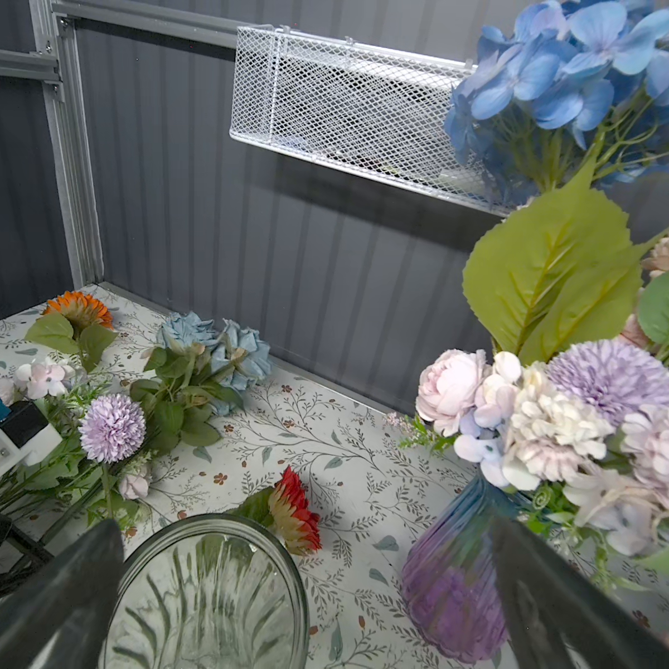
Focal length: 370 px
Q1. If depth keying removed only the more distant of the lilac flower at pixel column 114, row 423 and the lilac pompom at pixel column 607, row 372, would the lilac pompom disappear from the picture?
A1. no

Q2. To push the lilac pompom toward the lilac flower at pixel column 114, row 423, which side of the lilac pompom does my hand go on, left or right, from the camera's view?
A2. right

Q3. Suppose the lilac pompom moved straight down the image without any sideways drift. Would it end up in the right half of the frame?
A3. yes

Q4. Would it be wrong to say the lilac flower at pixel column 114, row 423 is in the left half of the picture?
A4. no

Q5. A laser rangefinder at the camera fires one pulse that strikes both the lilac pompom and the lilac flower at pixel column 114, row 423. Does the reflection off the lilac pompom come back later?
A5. no

